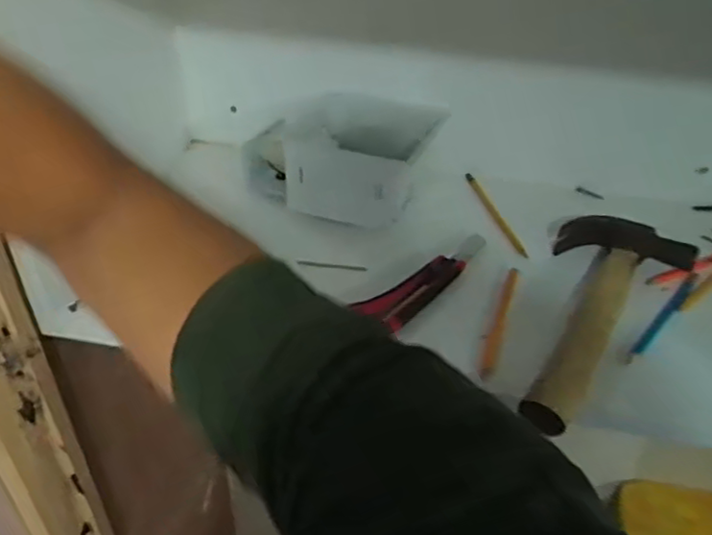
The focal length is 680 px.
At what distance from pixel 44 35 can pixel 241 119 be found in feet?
0.820

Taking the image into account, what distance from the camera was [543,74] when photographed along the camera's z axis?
0.795 meters

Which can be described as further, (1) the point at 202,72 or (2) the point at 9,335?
(1) the point at 202,72

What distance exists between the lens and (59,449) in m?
0.660

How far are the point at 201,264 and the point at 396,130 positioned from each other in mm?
457

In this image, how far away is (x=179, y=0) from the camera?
2.448 feet

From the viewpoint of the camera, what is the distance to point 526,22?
0.676 m

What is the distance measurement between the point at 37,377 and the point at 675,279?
1.910 ft

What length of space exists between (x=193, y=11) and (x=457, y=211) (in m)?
0.369

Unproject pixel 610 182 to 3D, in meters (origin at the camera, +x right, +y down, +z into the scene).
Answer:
(0.341, -0.113, 0.912)

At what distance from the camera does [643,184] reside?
0.868m

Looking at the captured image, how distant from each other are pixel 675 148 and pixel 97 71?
0.601 meters

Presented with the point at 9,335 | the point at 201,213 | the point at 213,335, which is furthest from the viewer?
the point at 9,335

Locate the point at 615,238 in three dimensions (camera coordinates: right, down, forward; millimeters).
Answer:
(258, -29, 675)

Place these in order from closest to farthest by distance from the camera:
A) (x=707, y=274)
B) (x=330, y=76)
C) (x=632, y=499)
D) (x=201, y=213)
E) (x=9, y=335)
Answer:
(x=201, y=213) < (x=9, y=335) < (x=707, y=274) < (x=330, y=76) < (x=632, y=499)

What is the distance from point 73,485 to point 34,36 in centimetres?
43.6

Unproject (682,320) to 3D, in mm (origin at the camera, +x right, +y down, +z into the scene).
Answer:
(295, 48, 614)

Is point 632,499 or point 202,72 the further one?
point 632,499

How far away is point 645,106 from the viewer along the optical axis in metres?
0.689

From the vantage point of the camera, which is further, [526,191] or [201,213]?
[526,191]

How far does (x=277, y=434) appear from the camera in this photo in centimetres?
27.9

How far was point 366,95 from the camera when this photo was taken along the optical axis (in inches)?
28.46

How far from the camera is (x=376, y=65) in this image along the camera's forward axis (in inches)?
27.36
